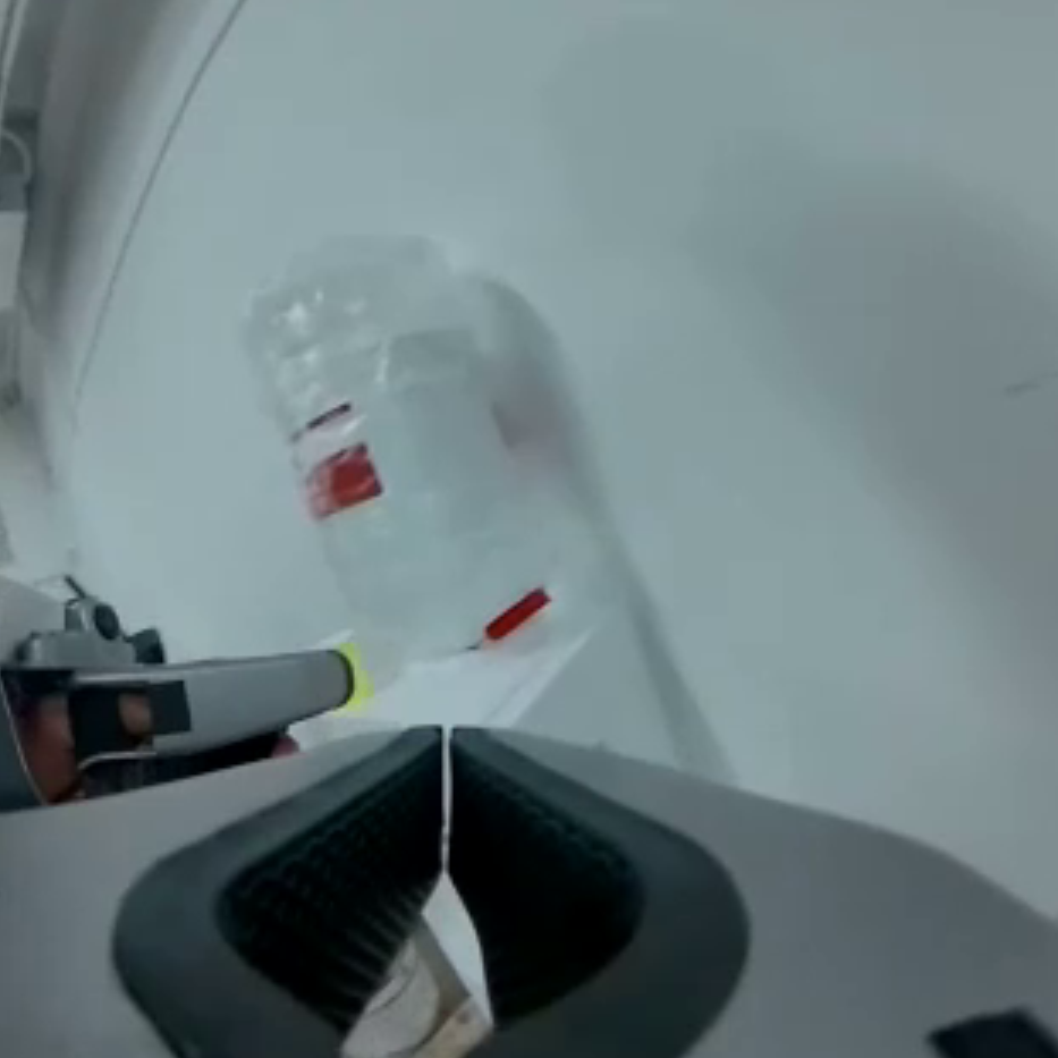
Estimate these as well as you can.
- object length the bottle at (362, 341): 0.447 metres
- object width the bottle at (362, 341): 0.219 metres
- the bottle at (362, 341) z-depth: 0.510 metres
